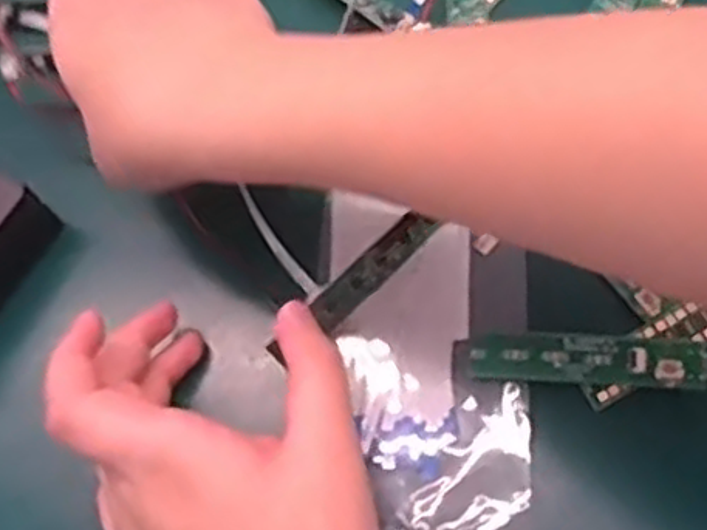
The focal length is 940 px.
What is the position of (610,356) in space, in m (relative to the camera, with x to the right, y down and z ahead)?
(0.092, 0.033, 0.333)

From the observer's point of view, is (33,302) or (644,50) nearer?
(644,50)

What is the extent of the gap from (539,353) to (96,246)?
0.19 metres

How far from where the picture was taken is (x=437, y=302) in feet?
1.17

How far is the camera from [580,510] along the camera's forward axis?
0.33 meters

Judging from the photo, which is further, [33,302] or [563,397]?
[33,302]

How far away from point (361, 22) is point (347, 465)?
0.19 meters

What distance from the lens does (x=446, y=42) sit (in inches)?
10.23

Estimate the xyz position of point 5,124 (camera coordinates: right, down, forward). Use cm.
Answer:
(-14.4, -6.0, 40.7)

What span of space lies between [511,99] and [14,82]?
23.6 centimetres

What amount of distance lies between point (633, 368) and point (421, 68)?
0.14 m

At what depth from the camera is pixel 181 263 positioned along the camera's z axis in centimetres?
41.9

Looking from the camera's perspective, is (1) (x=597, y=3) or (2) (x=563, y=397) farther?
(1) (x=597, y=3)

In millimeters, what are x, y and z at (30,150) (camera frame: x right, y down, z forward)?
(-133, -49, 407)

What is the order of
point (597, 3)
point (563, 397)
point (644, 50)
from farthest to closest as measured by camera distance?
point (597, 3) → point (563, 397) → point (644, 50)

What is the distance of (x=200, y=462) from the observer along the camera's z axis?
287 mm

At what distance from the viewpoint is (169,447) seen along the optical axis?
0.29 meters

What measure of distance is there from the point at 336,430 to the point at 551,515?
0.08 metres

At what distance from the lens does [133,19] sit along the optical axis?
0.33 m

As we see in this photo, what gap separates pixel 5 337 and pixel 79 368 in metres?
0.10

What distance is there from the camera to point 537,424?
33.5 centimetres

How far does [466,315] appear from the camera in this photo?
35.4cm

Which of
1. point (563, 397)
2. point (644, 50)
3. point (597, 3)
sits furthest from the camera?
point (597, 3)
